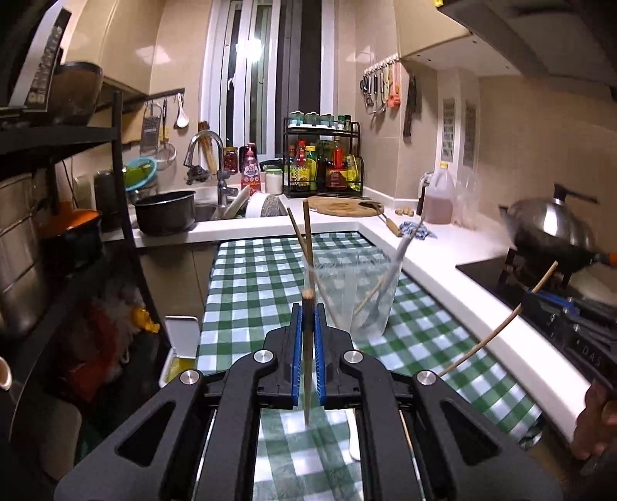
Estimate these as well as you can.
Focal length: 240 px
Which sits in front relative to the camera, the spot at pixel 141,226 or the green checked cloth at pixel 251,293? the green checked cloth at pixel 251,293
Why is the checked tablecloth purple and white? The checked tablecloth is actually green and white, not purple.
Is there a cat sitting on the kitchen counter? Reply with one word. No
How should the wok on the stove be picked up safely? Hold it by its handle and keep it level, since the metal may be hot.
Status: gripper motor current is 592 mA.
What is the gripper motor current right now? The gripper motor current is 592 mA.
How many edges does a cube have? Twelve edges
